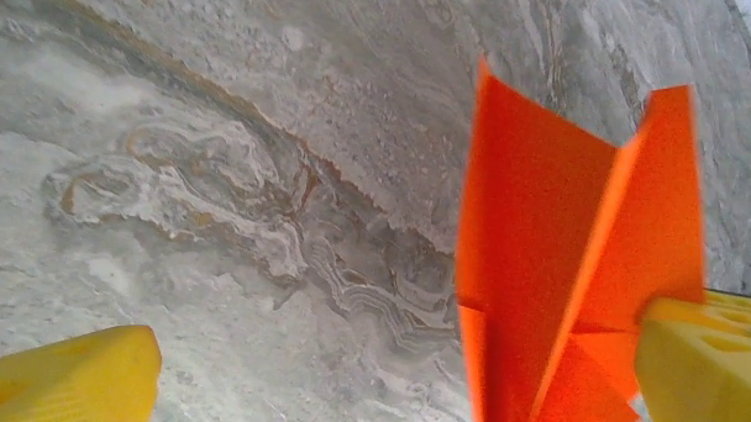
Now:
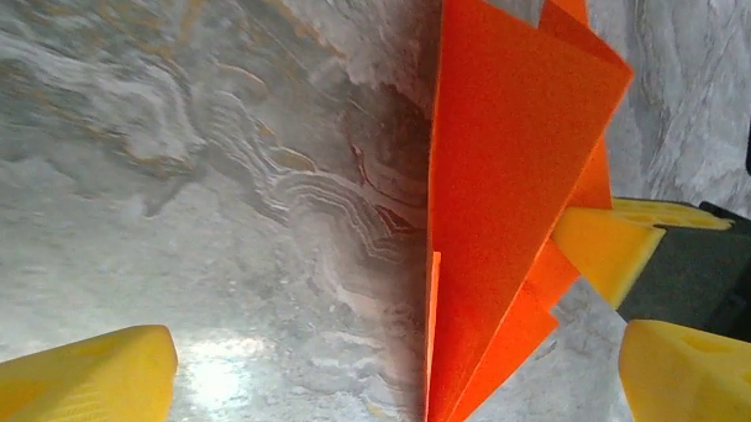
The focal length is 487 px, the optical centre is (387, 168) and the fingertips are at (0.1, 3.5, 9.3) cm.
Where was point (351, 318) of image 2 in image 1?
[384, 391]
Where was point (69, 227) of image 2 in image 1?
[235, 314]
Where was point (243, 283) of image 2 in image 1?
[320, 357]
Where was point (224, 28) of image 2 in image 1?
[323, 200]
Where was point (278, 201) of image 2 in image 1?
[344, 304]
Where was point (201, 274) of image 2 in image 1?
[298, 349]
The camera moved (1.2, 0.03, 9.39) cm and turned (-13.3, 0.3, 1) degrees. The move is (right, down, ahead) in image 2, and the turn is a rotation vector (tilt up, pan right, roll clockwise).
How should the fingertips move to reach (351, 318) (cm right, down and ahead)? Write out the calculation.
Same point in image 1: (384, 391)
Lens distortion: small
Without the rotation = (384, 391) rotated by (13.3, -0.3, -1) degrees = (384, 265)
Parallax in y = 265 − 318 = -53 px
Pixels from centre = 265 − 168 = 97 px
Depth = (focal length × move down − pixels from centre × move ahead) / parallax = (487 × 0.03 − 97 × 9.39) / (-53) = (14.61 − 910.83) / (-53) = -896.22 / (-53) = 16.9 cm
Right of the camera = (x − centre x) × depth / focal length = (351 − 387) × 16.9 / 487 = -1.2 cm
Down from the camera = (y − centre y) × depth / focal length = (318 − 168) × 16.9 / 487 = 5.2 cm
Offset = (right, down, depth) − fingertips = (-1.2, 5.2, 16.9) − (0.1, 3.5, 9.3) = (-1.3, 1.7, 7.6) cm
Would the fingertips close on that exact spot? no
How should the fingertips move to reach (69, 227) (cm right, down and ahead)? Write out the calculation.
Same point in image 1: (235, 314)
Lens distortion: small
Without the rotation = (235, 314) rotated by (13.3, -0.3, -1) degrees = (240, 199)
Parallax in x = 240 − 69 = 171 px
Pixels from centre = 240 − 387 = -147 px
Depth = (focal length × move right − pixels from centre × move ahead) / parallax = (487 × 1.2 − (-147) × 9.39) / 171 = (584.4 − (-1380.33)) / 171 = 1964.73 / 171 = 11.5 cm
Right of the camera = (x − centre x) × depth / focal length = (69 − 387) × 11.5 / 487 = -7.5 cm
Down from the camera = (y − centre y) × depth / focal length = (227 − 168) × 11.5 / 487 = 1.4 cm
Offset = (right, down, depth) − fingertips = (-7.5, 1.4, 11.5) − (0.1, 3.5, 9.3) = (-7.6, -2.1, 2.2) cm
Would the fingertips close on that exact spot? no
